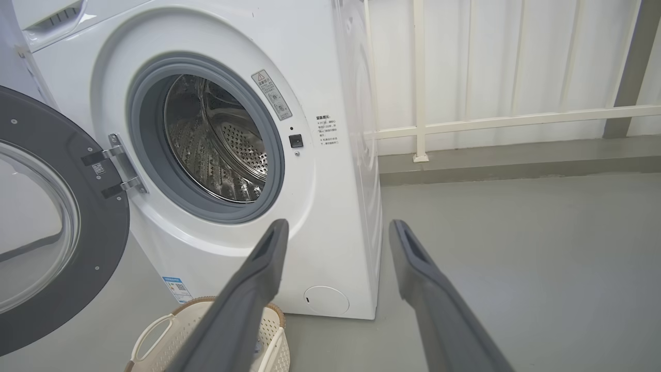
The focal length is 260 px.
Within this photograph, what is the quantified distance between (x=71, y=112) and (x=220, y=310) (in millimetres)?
664

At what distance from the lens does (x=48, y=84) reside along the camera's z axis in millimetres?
466

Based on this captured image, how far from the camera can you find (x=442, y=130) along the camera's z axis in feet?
3.799

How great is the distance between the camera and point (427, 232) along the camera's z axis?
86.2 centimetres

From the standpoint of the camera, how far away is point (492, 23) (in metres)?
0.950

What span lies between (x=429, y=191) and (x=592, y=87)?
2.439 feet

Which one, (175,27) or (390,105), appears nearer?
(175,27)

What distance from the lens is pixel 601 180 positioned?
0.943 m

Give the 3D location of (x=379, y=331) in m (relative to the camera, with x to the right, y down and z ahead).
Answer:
(0.116, 0.331, 0.574)

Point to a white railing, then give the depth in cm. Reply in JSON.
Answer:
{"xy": [496, 121], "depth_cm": 109.2}

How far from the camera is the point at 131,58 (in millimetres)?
424

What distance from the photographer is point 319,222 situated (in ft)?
1.560

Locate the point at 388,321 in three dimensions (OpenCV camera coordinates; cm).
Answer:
(14.1, 31.8, 59.4)

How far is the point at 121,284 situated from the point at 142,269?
0.257 feet

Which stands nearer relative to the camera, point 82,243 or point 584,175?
point 82,243

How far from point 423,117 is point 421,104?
0.196 ft

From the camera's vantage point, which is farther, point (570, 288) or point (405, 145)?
point (405, 145)

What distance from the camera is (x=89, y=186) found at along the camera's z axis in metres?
0.474
